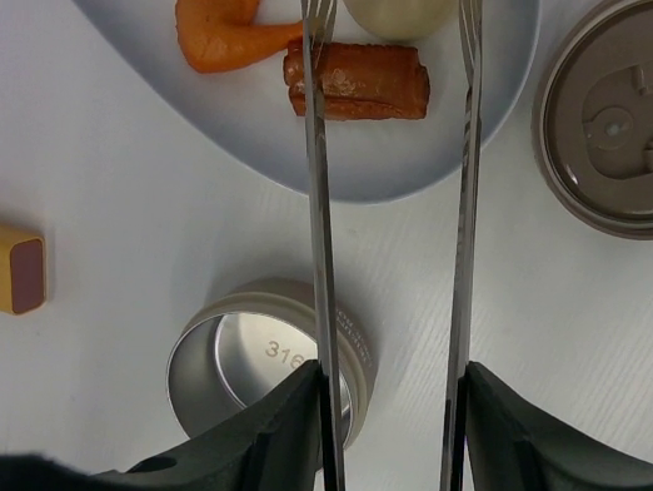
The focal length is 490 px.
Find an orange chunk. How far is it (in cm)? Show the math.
Pixel: (224, 35)
Opposite edges: (178, 36), (302, 36)
Size in the image = 302 - 178 = 124 px
Actual size: about 6.0 cm
Depth = focal length * actual size / size in the image = 490 * 6.0 / 124 = 23.7 cm
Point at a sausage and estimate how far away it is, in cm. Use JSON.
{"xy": [368, 82], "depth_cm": 23.0}
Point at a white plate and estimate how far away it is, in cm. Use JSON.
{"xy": [368, 175], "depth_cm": 24.9}
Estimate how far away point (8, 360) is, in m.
0.355
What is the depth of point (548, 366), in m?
0.295
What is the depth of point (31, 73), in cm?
27.9
